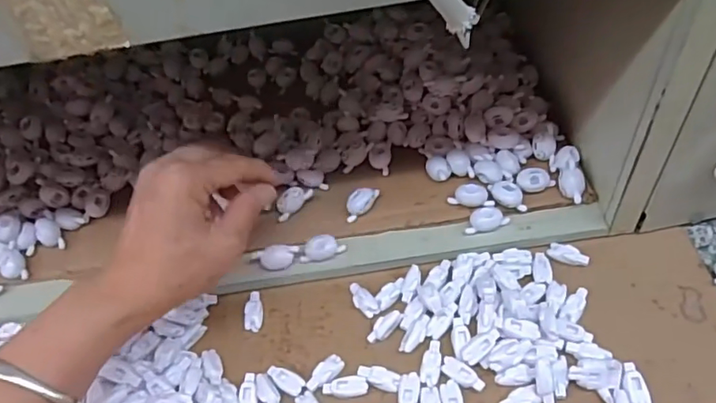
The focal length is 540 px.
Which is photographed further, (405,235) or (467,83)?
(467,83)

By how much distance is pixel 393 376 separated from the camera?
1.156ft

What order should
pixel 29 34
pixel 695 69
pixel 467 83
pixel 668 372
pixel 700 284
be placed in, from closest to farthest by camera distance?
pixel 29 34
pixel 695 69
pixel 668 372
pixel 700 284
pixel 467 83

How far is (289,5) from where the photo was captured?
0.823 ft

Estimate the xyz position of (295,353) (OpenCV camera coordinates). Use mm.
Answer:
(-43, 106, 378)

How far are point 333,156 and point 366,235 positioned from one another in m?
0.080

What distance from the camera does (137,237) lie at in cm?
31.4

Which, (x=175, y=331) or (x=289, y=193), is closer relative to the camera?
(x=175, y=331)

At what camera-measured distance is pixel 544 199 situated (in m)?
0.415

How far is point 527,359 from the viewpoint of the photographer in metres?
0.344

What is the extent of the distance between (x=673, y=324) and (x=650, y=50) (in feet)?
0.592

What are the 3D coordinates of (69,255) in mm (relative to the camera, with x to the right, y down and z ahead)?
(-234, 44, 442)

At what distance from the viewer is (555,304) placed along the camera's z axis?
0.367 m

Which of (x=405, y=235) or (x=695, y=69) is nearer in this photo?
(x=695, y=69)

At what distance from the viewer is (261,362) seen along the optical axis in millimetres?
375

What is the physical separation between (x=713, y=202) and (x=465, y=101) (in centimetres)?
20.0

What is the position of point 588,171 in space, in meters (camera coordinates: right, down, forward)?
(0.178, -0.024, 0.418)

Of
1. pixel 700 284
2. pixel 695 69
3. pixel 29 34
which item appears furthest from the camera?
pixel 700 284

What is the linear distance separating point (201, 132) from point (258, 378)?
0.802 ft

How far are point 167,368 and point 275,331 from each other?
0.075m

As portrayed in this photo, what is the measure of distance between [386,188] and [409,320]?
4.57 inches

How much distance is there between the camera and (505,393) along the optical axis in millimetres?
340

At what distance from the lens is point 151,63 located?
0.566m
